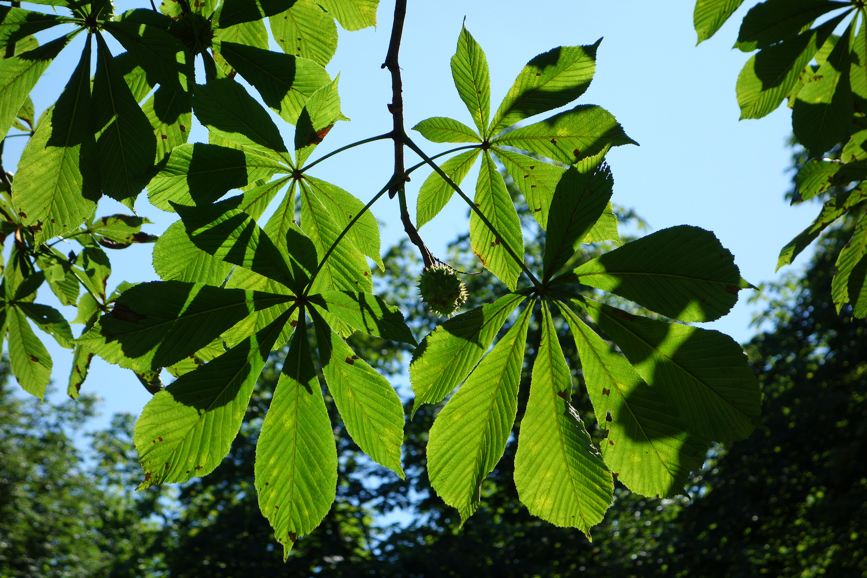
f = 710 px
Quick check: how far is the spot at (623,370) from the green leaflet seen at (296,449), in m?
0.234 m
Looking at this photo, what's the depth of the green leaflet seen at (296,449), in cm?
49.3 cm
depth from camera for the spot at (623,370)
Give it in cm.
49.3 cm
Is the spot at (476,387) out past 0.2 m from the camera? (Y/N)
Y
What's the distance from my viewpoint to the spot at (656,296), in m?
0.469 m
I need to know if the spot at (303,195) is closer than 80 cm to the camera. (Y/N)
Y
